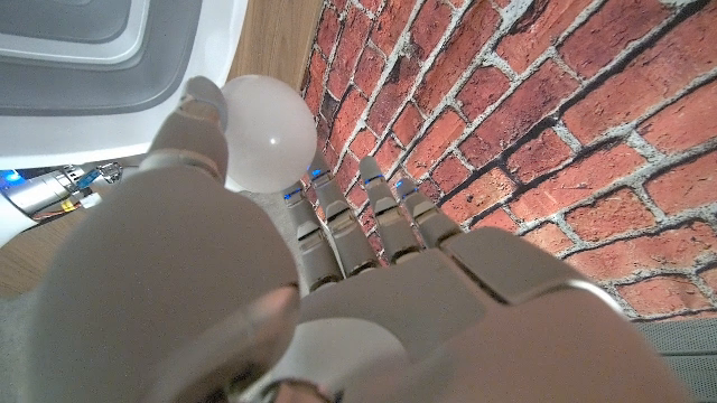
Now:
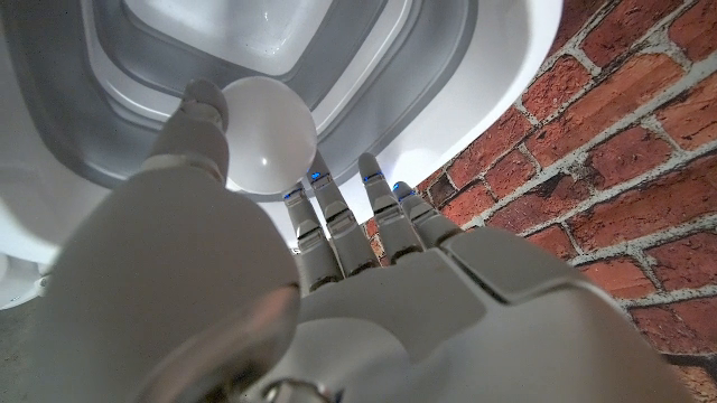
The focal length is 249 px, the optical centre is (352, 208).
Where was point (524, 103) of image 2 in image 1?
[359, 0]
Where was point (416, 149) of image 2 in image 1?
[216, 33]
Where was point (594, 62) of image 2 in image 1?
out of view
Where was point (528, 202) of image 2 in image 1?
[387, 91]
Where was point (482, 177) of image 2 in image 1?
[352, 82]
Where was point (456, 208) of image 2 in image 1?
[343, 119]
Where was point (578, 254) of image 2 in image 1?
[425, 120]
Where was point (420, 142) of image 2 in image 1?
[216, 25]
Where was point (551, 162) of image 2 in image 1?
[391, 49]
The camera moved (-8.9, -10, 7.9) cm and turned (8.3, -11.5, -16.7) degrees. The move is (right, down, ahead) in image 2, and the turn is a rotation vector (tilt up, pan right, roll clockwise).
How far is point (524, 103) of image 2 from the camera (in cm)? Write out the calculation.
Same point in image 1: (359, 0)
Lens distortion: small, but non-square pixels can throw off triangulation
Depth by eye ~ 43.2 cm
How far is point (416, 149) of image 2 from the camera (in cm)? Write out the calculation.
Same point in image 1: (216, 33)
Lens distortion: small, but non-square pixels can throw off triangulation
Depth by eye ~ 20.8 cm
